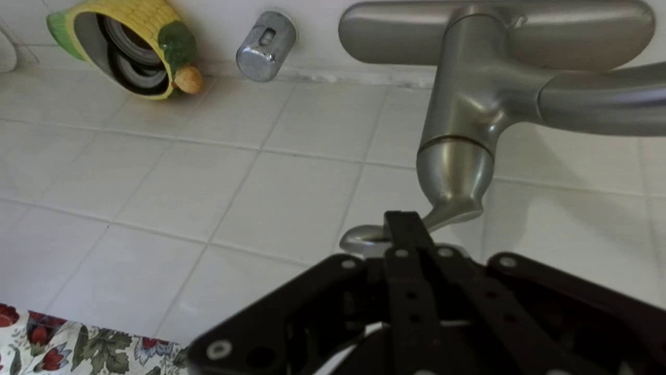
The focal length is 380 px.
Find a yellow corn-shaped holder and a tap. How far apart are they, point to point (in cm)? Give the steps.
Yellow corn-shaped holder: pixel (146, 20), depth ≈ 38.5 cm
Tap: pixel (563, 82), depth ≈ 20.0 cm
Difference in the image plane ≈ 33.0 cm
Depth difference = 38.5 - 20.0 = 18.5 cm
Total distance = √(difference in the image plane² + depth difference²) = √(33.0² + 18.5²) = 37.8 cm
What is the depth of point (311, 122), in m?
0.400
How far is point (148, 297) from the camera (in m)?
0.310
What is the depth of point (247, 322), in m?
0.094
